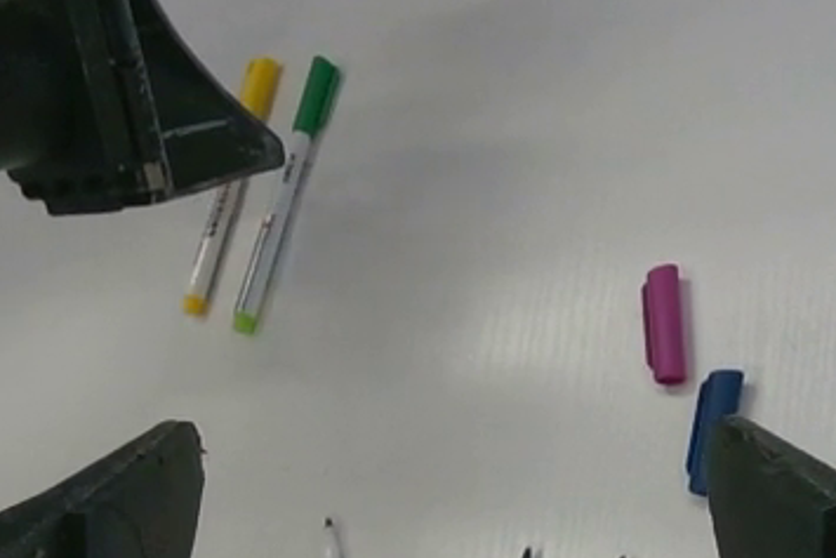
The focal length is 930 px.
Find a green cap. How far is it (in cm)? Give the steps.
Position in the image: (319, 93)
Opposite edges: (308, 131), (328, 61)
Span in pixels = sqrt((328 - 308)^2 + (131 - 61)^2) = 73 px
Actual span ≈ 3.7 cm
Depth = focal length * actual span / span in pixels = 930 * 3.7 / 73 = 47.1 cm
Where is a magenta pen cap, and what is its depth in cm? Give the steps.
Position in the image: (665, 290)
Opposite edges: (659, 267), (668, 385)
Span in pixels = sqrt((668 - 659)^2 + (385 - 267)^2) = 118 px
Actual span ≈ 4.3 cm
Depth = focal length * actual span / span in pixels = 930 * 4.3 / 118 = 33.9 cm
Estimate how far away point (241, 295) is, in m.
0.426
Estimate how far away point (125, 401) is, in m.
0.449
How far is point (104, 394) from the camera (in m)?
0.459
